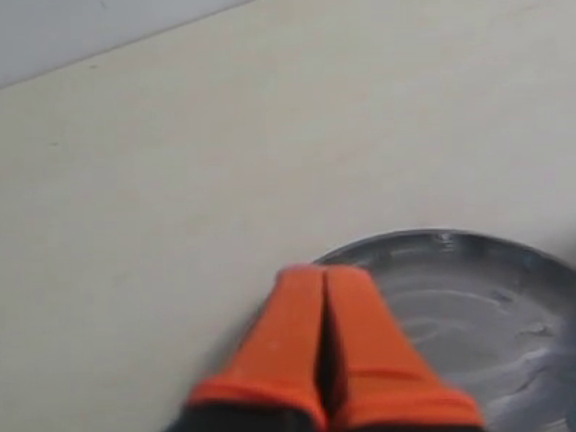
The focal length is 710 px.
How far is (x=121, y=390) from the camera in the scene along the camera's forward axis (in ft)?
1.344

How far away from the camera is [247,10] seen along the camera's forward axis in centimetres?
61.8

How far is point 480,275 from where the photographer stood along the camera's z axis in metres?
0.435

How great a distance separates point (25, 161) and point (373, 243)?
10.19 inches

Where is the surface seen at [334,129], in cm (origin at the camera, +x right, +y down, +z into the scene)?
(3.4, -6.4, 52.2)

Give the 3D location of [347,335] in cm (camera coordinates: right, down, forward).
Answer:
(0.8, 1.5, 9.5)

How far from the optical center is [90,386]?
1.354 feet

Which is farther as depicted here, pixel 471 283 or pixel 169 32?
pixel 169 32

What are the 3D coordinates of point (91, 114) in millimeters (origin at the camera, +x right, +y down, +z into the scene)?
(-149, -77, 545)

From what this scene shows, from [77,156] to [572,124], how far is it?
0.361 meters

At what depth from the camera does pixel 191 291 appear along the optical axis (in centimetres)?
44.5

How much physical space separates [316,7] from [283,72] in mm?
92

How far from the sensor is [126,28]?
57.8cm

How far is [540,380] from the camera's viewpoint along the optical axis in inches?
15.63

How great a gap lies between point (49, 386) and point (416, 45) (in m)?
0.371

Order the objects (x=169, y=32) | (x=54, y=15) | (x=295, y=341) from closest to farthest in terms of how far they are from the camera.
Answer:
1. (x=295, y=341)
2. (x=54, y=15)
3. (x=169, y=32)

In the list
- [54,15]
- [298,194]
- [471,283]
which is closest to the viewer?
[471,283]

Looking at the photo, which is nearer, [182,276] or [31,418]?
[31,418]

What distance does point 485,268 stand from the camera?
1.427 ft

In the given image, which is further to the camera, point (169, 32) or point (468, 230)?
point (169, 32)

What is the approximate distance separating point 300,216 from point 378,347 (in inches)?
15.12

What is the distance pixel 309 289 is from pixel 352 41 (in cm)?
50.5

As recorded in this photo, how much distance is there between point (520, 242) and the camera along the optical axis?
0.453 meters
